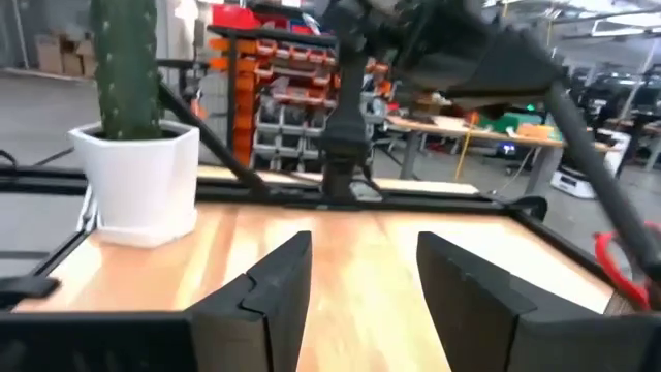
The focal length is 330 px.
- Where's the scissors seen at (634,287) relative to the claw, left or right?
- Should be right.
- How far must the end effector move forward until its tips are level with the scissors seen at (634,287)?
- It's 131 millimeters.
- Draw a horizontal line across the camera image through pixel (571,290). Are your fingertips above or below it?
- The fingertips appear above pixel (571,290) in the camera image.
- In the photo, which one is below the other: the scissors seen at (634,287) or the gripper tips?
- In the photo, the scissors seen at (634,287) is below the gripper tips.
